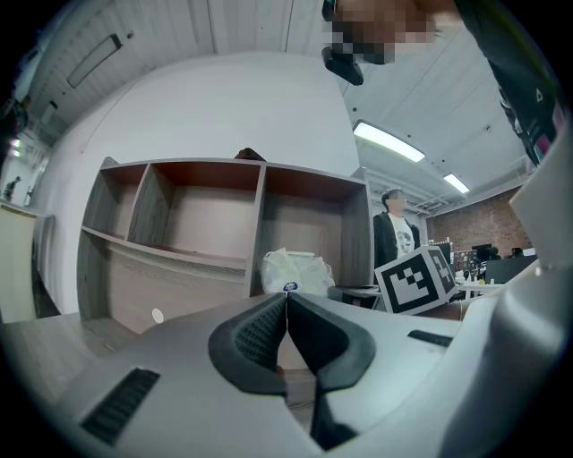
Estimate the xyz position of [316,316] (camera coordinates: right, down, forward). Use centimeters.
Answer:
(1.8, 5.3, 7.3)

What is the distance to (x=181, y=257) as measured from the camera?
22.2 centimetres

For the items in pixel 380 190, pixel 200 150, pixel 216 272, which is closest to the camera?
pixel 216 272

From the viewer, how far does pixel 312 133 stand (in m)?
0.496

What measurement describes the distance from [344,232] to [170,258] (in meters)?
0.520

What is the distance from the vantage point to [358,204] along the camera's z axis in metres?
0.335

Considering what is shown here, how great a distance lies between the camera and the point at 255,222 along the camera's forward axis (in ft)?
0.832

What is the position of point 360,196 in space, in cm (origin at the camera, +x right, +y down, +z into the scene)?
(19.3, -8.4, 32.7)

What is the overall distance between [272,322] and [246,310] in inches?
0.98

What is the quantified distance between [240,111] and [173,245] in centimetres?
61.5

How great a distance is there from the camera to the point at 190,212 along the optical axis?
368mm

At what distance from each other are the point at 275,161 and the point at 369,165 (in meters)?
2.954

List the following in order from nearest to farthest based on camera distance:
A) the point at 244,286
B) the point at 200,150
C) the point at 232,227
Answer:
the point at 244,286 < the point at 232,227 < the point at 200,150

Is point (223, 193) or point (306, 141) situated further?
point (306, 141)

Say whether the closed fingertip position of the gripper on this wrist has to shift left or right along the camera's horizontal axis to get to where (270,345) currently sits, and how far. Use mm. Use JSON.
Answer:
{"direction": "left", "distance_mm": 20}

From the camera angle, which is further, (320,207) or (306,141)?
(306,141)

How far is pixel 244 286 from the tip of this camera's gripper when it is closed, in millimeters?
154

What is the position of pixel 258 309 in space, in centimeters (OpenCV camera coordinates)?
(-1.8, 5.1, 7.7)

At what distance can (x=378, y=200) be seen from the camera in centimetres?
367.6

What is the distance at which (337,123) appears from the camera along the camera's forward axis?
0.534 m

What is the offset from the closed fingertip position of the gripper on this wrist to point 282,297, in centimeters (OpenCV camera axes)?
(-1.2, 0.2, -0.9)

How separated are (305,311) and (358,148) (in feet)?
9.382

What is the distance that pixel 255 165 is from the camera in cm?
28.0

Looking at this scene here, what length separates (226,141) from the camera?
1.437ft

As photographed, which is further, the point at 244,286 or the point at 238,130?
the point at 238,130

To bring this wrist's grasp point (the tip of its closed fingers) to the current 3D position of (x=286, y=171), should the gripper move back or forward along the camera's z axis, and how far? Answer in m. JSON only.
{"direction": "forward", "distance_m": 0.185}

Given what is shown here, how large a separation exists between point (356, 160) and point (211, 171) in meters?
0.536
